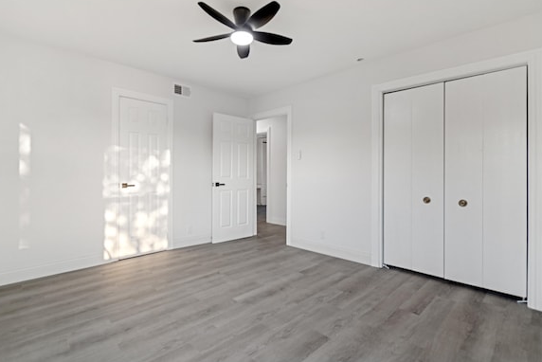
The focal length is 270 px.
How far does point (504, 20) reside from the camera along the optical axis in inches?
106

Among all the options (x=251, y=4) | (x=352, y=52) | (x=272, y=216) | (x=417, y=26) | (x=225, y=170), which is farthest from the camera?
(x=272, y=216)

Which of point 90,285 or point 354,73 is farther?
point 354,73

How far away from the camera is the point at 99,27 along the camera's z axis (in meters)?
2.67

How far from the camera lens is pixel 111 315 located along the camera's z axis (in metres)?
2.30

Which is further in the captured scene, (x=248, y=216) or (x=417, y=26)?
(x=248, y=216)

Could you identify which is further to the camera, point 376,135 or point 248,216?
point 248,216

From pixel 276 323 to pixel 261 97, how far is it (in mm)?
3981

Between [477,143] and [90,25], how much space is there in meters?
4.13

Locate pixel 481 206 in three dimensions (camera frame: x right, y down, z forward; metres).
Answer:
(2.17, 0.25, 2.94)

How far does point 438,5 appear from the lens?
2.40 m

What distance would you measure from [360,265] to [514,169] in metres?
1.93

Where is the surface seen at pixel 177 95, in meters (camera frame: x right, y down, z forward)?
(-1.49, -1.37, 4.27)

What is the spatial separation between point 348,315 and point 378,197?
1.68 meters

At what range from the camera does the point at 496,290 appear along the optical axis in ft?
9.43

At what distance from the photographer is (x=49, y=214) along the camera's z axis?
310cm

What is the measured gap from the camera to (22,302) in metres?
2.47

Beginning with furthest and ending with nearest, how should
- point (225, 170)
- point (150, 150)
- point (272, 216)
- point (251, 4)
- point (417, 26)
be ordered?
point (272, 216), point (225, 170), point (150, 150), point (417, 26), point (251, 4)

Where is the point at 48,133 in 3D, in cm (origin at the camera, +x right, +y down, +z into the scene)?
(-259, -56, 307)

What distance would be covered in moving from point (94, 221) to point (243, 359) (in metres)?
2.75

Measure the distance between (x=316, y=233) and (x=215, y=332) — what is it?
2.50 m

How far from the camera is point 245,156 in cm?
518

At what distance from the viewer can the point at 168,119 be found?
13.6 ft
